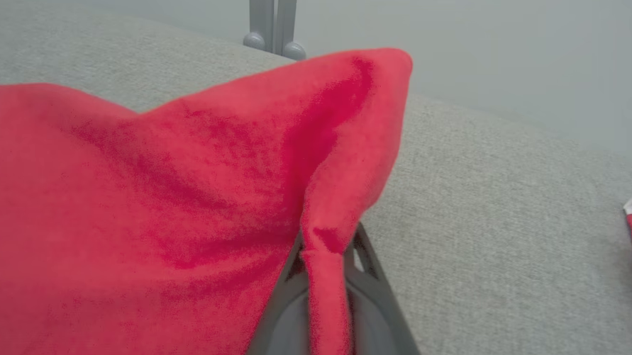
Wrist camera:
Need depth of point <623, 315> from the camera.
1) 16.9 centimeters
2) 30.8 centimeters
1)
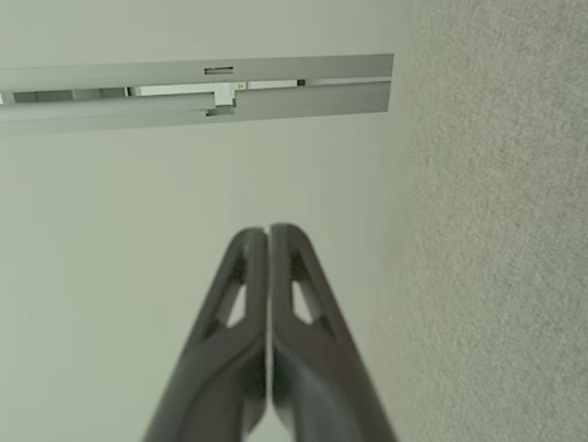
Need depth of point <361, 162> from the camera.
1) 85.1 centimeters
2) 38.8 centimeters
1)
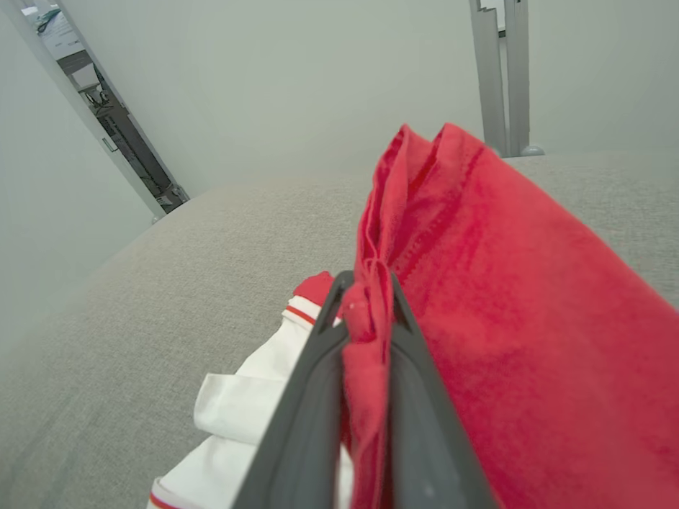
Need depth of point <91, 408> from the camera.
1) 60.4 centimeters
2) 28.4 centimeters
2)
